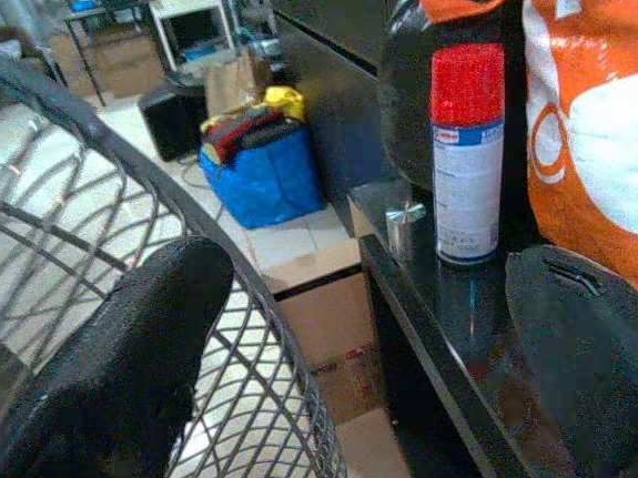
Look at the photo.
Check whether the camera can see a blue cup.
no
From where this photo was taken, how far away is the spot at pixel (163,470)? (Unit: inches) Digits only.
2.9
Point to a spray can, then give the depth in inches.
(468,148), 14.2 inches
